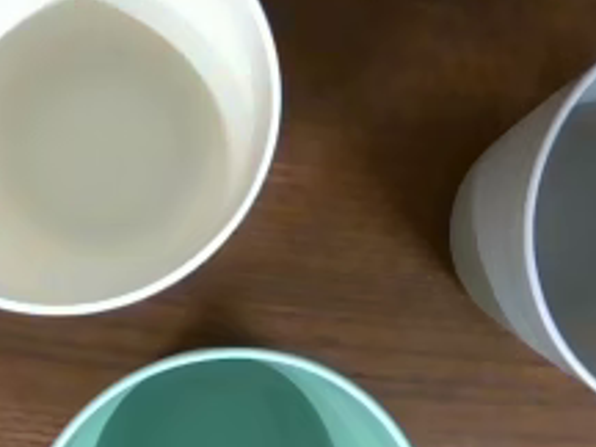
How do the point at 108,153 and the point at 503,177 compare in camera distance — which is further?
the point at 108,153

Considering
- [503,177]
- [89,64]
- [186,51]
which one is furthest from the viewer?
[89,64]

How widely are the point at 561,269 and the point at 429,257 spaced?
0.037 m

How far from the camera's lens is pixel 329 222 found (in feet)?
0.809

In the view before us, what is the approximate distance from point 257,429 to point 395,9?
0.119 metres

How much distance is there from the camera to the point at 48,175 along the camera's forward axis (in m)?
0.235

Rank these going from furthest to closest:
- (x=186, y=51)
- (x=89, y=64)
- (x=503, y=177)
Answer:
(x=89, y=64) > (x=186, y=51) > (x=503, y=177)

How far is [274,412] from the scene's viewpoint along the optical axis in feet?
0.787

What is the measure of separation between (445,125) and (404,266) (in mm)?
40

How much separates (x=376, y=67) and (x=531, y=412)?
0.344 ft

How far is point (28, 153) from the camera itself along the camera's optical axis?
23.5cm

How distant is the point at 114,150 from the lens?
23.7 cm

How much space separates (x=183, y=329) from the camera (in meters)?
0.242

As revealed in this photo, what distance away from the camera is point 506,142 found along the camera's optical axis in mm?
208

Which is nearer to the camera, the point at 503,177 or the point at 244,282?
the point at 503,177

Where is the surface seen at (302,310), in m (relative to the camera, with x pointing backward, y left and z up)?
(-0.245, -0.001, -0.024)

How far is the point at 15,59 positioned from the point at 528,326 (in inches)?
5.41

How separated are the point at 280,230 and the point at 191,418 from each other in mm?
56

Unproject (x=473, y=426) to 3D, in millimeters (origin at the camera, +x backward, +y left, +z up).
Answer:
(-250, -49, -57)

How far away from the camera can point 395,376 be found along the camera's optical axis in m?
0.248

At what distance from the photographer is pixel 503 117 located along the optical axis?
0.828 feet

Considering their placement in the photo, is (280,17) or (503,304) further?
(280,17)

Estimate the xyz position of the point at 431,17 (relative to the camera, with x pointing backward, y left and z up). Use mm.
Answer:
(-251, -36, 54)
